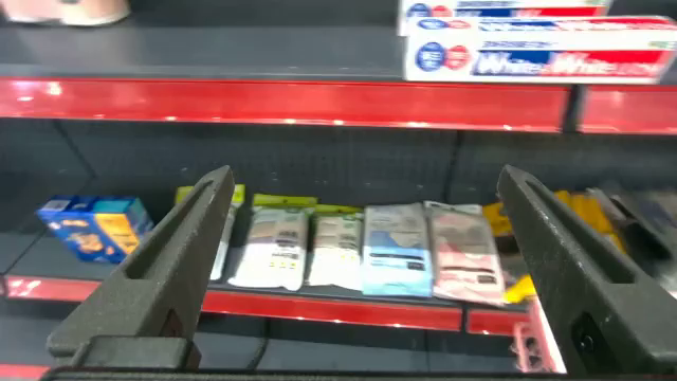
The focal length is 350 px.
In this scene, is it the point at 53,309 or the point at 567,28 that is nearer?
the point at 567,28

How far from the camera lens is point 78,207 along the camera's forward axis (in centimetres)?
60.8

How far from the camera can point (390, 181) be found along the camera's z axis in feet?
2.630

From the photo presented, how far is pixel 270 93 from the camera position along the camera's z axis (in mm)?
335

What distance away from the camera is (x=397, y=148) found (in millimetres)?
743

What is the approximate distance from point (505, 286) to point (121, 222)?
26.63 inches

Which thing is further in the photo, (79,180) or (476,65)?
(79,180)

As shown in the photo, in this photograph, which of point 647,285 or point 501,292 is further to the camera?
point 501,292

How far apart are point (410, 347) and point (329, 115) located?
0.834 meters

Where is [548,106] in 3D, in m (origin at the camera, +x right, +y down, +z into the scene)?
(0.191, -0.078, 0.307)

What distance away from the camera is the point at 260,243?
677 millimetres

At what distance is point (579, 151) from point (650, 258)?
0.750ft

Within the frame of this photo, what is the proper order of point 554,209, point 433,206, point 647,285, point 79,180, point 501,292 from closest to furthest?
1. point 647,285
2. point 554,209
3. point 501,292
4. point 433,206
5. point 79,180

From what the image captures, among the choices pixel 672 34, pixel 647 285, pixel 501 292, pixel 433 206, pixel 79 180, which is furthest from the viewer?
pixel 79 180

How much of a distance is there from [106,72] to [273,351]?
2.709 ft

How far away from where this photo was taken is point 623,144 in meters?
0.680

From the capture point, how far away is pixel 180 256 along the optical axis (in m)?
0.084

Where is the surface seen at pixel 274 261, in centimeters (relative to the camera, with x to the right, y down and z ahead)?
(-11.6, 13.0, 64.9)

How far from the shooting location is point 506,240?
64.1 centimetres

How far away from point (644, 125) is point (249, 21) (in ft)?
1.499

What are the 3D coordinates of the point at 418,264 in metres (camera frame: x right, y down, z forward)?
(0.145, 0.127, 0.613)

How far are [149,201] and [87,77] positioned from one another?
1.713ft

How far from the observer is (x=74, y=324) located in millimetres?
67
